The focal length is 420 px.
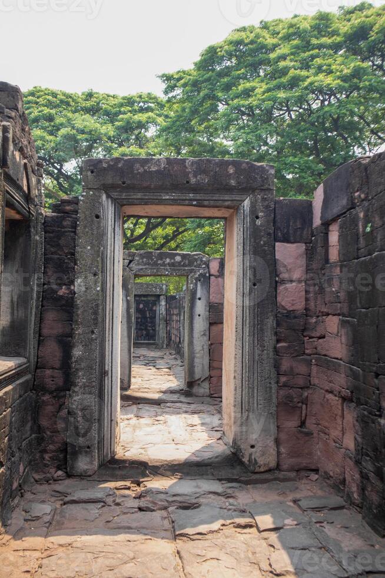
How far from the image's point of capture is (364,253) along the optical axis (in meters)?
3.33

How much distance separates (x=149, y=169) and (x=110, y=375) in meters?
2.07

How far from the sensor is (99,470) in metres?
4.02

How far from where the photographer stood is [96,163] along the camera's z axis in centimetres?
415

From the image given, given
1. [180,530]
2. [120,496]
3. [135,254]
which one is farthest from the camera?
[135,254]

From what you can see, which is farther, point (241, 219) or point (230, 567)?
point (241, 219)

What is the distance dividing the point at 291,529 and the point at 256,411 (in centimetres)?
117

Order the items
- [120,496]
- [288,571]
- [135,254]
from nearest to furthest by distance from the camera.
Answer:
[288,571] → [120,496] → [135,254]

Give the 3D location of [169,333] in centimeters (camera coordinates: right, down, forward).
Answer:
(-91, 173, 1648)

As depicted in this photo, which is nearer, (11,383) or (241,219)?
(11,383)

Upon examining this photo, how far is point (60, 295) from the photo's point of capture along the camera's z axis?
411 cm

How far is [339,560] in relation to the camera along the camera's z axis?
8.94 ft

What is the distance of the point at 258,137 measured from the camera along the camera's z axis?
10.6 m

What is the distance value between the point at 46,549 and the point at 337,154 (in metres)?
9.93

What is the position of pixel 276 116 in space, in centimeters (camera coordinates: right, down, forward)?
(220, -448, 1100)

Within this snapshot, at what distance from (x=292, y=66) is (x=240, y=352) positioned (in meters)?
8.87

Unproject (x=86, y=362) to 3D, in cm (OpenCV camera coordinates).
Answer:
(-101, 70, 405)

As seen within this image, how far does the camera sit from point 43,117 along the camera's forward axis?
44.9ft

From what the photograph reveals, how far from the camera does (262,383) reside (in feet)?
13.6

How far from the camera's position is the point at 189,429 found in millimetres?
5543

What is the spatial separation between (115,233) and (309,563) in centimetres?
319

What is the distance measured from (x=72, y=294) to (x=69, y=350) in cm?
54

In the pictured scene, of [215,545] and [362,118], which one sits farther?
[362,118]
